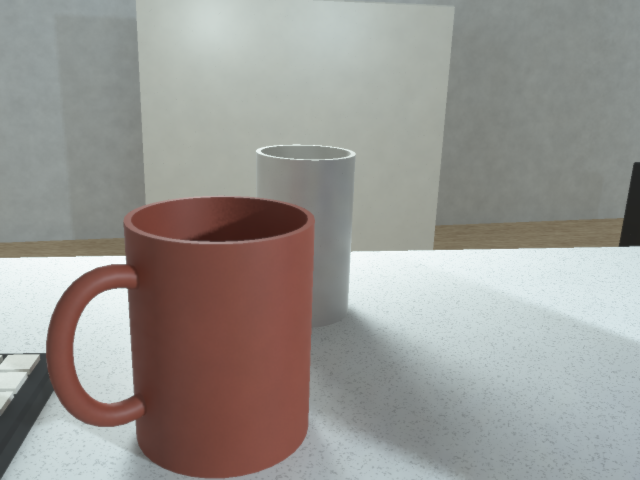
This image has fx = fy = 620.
Looking through the camera, the mug @ x=205, y=333 is about 246 mm away.
Looking through the camera, the spot at x=352, y=137 is about 1737 mm away.
Looking through the camera, the spot at x=550, y=160 is about 3242 mm away.
